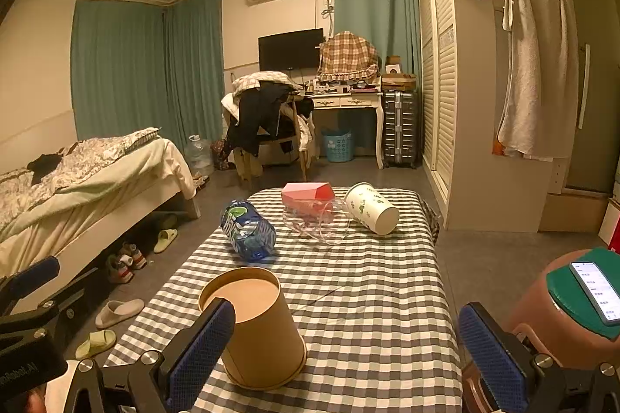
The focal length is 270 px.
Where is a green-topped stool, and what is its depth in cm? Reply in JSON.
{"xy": [562, 319], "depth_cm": 30.4}
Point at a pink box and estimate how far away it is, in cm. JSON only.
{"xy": [307, 194], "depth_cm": 49.5}
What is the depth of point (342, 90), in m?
2.252
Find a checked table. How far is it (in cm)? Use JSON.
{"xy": [370, 350], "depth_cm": 24.6}
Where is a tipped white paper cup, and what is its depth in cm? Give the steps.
Location: (372, 213)
Opposite edges: (349, 189), (393, 230)
Apparent size = sqrt((393 - 349)**2 + (230 - 189)**2) = 60 px
True size ~ 10.2 cm
Depth = focal length * true size / apparent size = 270 * 10.2 / 60 = 45.9 cm
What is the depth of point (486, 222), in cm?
137.5
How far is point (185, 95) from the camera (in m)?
2.844
